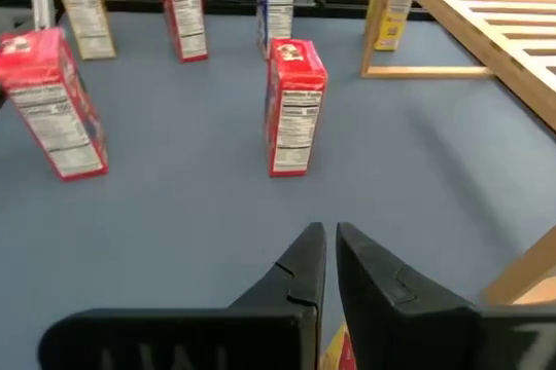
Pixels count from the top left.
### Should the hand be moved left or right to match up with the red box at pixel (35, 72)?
left

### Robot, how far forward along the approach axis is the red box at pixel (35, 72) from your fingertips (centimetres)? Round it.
17

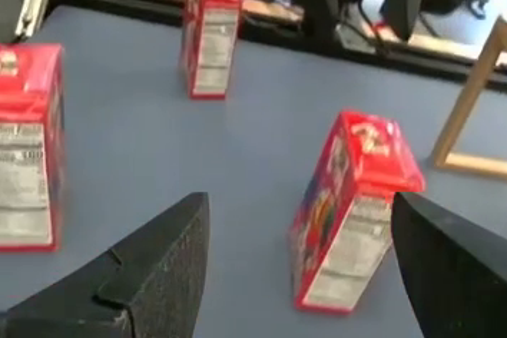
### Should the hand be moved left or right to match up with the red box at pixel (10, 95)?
left

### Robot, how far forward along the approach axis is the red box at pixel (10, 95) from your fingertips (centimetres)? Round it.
14

